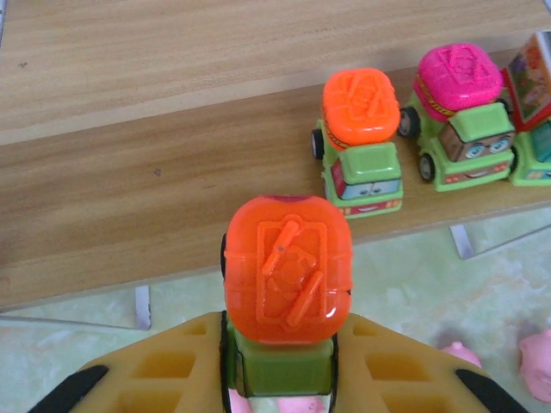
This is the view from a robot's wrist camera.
Along its longest axis, the orange-topped green toy truck at (356, 126) measures 5.6 cm.
Out of the orange-topped green toy truck at (356, 126) and the blocky toy at (287, 340), the one further from the camera is the orange-topped green toy truck.
